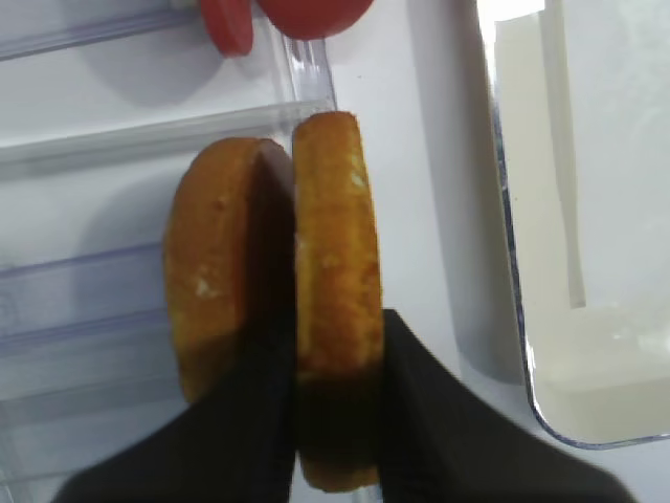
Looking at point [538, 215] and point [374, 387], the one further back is point [538, 215].
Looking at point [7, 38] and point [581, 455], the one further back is point [581, 455].
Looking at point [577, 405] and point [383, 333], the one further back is point [577, 405].
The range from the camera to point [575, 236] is 0.213 meters.
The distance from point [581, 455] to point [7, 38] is 0.300 meters.
